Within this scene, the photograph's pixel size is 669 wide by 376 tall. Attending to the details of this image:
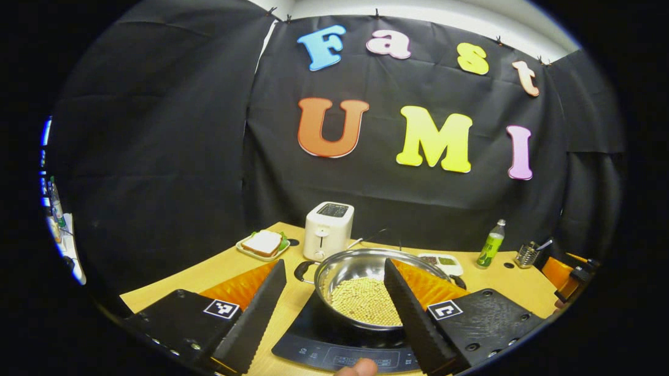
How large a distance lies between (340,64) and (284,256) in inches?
36.78

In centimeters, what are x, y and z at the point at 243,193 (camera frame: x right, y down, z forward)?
(-44.2, 3.4, 88.0)

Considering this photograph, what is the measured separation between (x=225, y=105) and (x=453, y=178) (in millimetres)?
1026

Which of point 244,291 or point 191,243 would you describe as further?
point 191,243

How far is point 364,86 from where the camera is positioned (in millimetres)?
747

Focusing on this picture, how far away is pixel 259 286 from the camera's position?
9.6cm

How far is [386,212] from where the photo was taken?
78.1cm

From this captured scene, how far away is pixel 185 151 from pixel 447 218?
109.4 centimetres

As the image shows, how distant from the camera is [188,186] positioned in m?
0.61

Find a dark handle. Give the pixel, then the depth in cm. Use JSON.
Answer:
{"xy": [302, 271], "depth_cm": 46.4}

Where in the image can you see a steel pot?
[362, 283]

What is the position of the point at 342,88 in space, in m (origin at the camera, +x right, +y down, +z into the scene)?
(0.032, -0.506, 0.771)

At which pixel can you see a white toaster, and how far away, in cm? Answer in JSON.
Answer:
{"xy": [328, 229], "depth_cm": 51.4}

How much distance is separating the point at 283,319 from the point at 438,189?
72.9 centimetres

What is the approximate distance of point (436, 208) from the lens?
72.5 cm

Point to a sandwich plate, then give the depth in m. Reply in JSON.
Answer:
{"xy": [262, 244], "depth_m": 0.530}

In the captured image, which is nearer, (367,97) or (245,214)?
(367,97)

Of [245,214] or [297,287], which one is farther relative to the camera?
[245,214]

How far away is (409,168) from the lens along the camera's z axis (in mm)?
742

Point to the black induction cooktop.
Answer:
(318, 350)

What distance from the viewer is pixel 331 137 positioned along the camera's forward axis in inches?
31.85

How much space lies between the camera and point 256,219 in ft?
3.00
